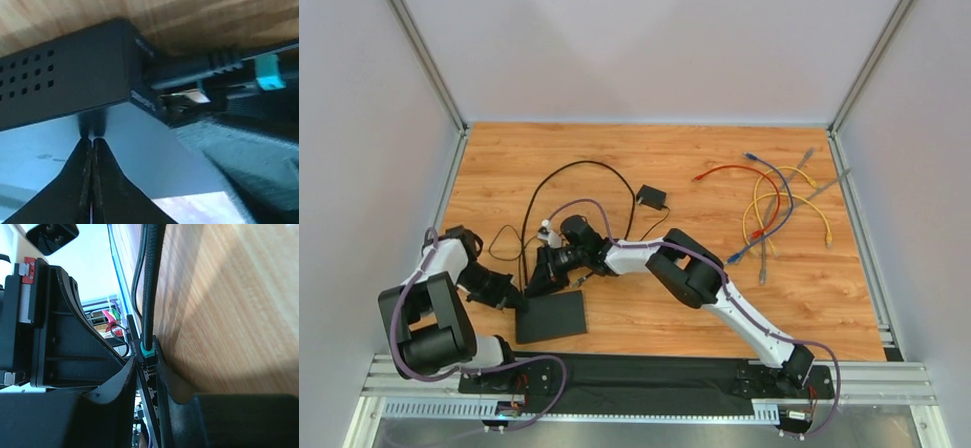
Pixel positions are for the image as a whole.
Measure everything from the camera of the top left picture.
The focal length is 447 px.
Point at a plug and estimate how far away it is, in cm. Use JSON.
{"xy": [269, 74], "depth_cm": 12.9}
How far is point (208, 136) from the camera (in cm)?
13.2
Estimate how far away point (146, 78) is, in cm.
13.1
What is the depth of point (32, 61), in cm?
14.0
